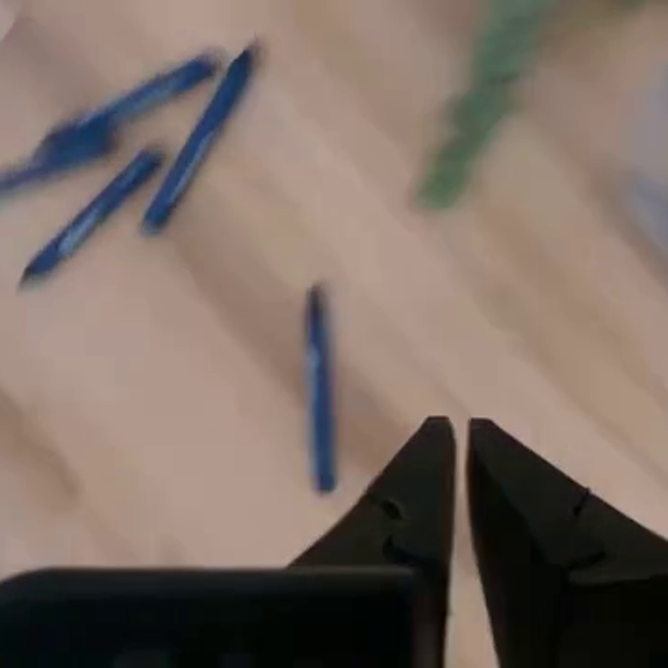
To face the blue pen seen at column 208, row 128 head-on, the hand should translate 91 millimeters left and 49 millimeters up.
The approach-axis offset between the TCP and the blue pen seen at column 208, row 128 is 162 millimeters.
Seen from the wrist camera, the blue crayon seen at column 320, row 351 is offset from the fingertips by 47 millimeters left.
Projected onto the approach axis, the distance from the fingertips to the blue crayon seen at column 320, row 351 comes to 137 millimeters.
